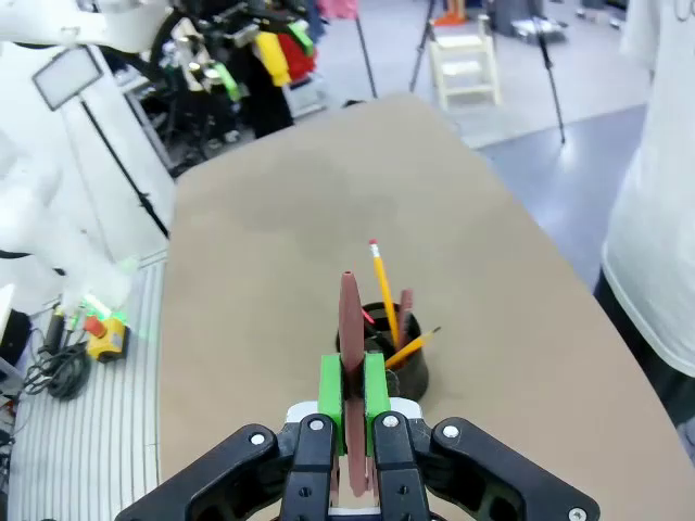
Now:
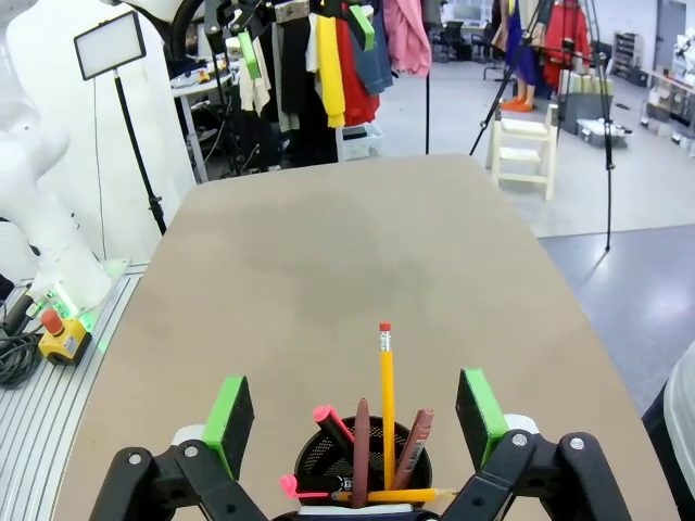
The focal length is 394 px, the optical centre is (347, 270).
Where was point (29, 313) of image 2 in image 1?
[68, 327]
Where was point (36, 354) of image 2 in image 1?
[85, 360]
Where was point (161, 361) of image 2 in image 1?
[208, 321]
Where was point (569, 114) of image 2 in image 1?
[502, 18]
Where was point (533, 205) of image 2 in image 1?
[484, 113]
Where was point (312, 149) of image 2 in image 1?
[262, 108]
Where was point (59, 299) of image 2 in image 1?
[91, 306]
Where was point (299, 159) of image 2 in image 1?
[253, 120]
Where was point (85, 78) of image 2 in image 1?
[52, 109]
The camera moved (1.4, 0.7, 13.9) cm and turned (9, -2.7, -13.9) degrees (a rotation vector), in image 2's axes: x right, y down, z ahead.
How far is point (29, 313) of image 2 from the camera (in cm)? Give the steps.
Match in image 1: (68, 327)
Lens distortion: too large to triangulate
Depth: about 61.3 cm
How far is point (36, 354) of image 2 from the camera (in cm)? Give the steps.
Match in image 1: (85, 360)
Lens distortion: too large to triangulate
Depth: about 60.2 cm
